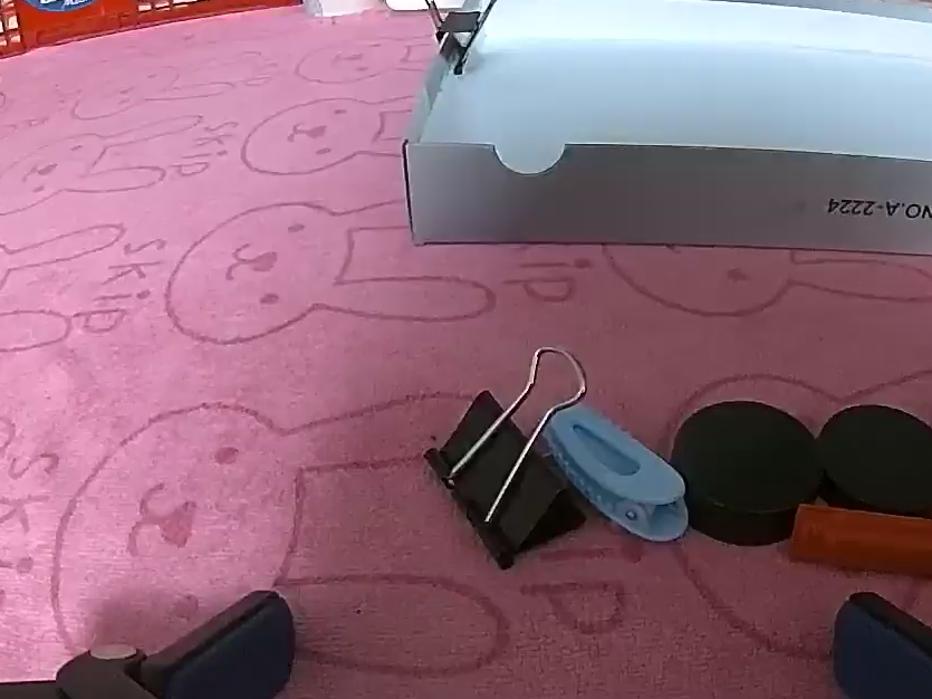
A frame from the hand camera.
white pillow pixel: Not in frame
camera depth of the black binder clip at pixel <512, 486>: 6.8 in
open grey box (x, y): <808, 207>
the blue hair clip size along longest axis: 1.5 in
